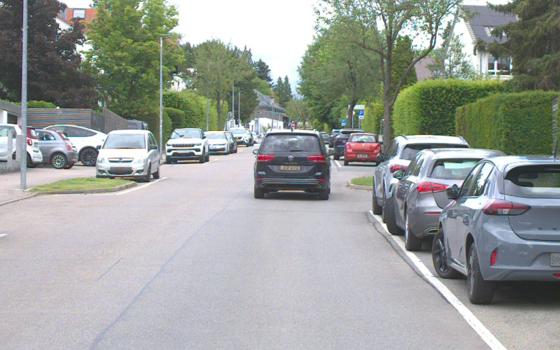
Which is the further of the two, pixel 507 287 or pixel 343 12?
pixel 343 12

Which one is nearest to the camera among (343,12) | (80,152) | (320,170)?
(320,170)

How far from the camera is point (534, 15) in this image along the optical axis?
137 feet

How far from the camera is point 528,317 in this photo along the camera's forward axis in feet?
42.2

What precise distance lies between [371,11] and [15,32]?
43477 mm

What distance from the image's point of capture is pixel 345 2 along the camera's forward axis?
4098 centimetres

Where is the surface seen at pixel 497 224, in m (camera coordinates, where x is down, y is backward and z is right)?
(0.47, -13.27, 2.05)

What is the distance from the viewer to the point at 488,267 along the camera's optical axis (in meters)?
13.3

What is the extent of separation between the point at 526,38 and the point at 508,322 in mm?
31258

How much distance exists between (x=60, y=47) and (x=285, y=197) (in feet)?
159

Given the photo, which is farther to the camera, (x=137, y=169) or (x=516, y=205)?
(x=137, y=169)

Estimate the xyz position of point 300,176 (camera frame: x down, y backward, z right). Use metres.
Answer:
(0.03, -31.99, 0.46)

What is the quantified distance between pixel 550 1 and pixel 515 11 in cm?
117

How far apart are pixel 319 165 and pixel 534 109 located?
21.3 feet

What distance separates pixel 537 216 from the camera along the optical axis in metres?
13.1

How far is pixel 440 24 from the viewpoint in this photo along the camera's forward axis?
3772 centimetres

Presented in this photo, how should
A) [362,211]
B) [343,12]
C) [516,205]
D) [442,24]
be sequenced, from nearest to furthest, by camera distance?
[516,205], [362,211], [442,24], [343,12]

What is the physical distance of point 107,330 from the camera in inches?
447

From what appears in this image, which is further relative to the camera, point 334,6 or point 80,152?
point 80,152

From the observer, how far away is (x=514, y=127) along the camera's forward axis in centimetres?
3545

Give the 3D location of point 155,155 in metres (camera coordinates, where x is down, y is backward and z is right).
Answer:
(-0.59, -43.27, -3.83)

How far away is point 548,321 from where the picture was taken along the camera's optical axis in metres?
12.6

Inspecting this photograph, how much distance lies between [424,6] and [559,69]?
16.9ft
